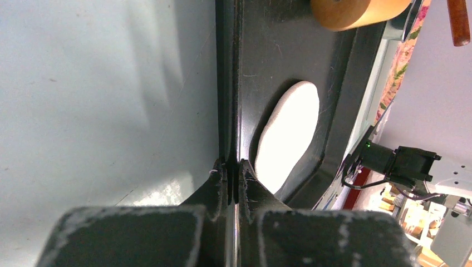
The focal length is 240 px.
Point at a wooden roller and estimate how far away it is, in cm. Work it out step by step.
Pixel: (341, 15)
Edge pixels: (314, 15), (396, 15)
Size in pixels = 396 − 314 = 82 px
Actual size ≈ 5.4 cm
Distance from the camera = focal length × actual size / size in pixels = 240 × 5.4 / 82 = 15.8 cm
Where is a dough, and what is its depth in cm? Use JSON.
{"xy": [289, 130], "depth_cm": 20.7}
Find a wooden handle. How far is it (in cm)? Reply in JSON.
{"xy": [461, 24], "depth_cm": 30.9}
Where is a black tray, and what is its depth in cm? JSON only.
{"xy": [279, 51], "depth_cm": 15.9}
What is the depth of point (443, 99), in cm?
67.1
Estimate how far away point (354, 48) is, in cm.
27.3
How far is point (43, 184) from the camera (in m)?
0.079
